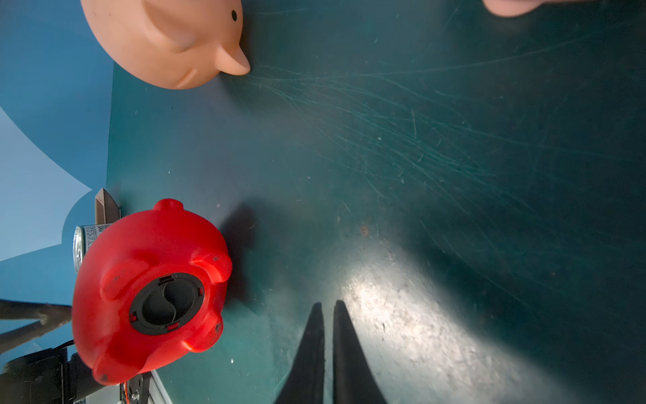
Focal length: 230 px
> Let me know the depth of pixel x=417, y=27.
4.8 in, roughly.
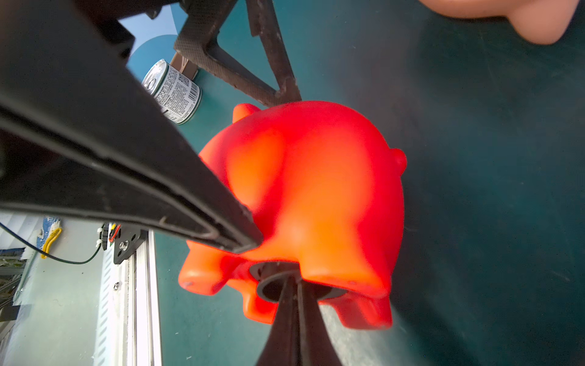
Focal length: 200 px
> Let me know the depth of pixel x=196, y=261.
3.2 in, roughly.
